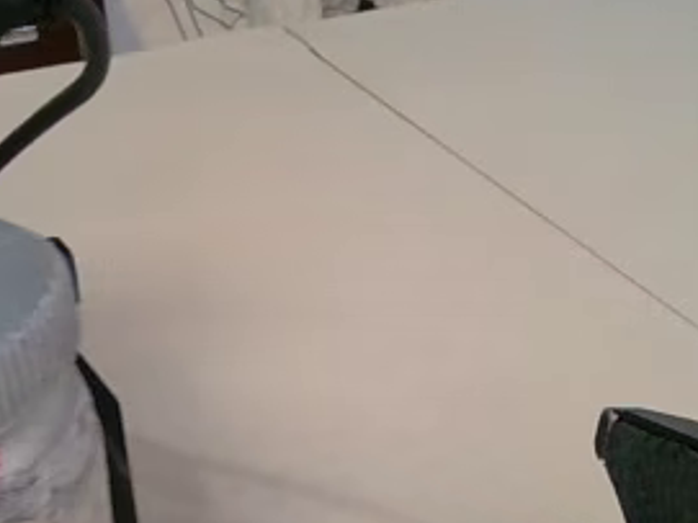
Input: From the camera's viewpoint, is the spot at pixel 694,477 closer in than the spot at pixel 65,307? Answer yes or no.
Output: Yes
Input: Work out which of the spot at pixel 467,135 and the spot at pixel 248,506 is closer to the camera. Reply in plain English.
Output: The spot at pixel 248,506 is closer to the camera.
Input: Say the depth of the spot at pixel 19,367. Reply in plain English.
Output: The camera is 4.5 inches from the spot at pixel 19,367.
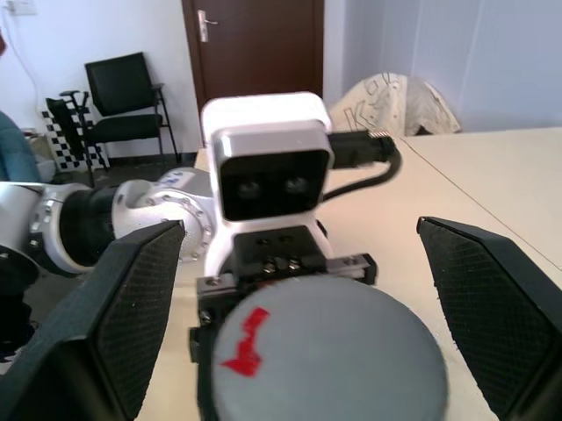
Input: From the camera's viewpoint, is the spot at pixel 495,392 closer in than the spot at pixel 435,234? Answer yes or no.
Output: Yes
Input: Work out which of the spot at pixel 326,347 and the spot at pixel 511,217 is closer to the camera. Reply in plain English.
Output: The spot at pixel 326,347 is closer to the camera.
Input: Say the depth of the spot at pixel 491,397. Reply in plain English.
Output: The camera is 2.7 inches from the spot at pixel 491,397.
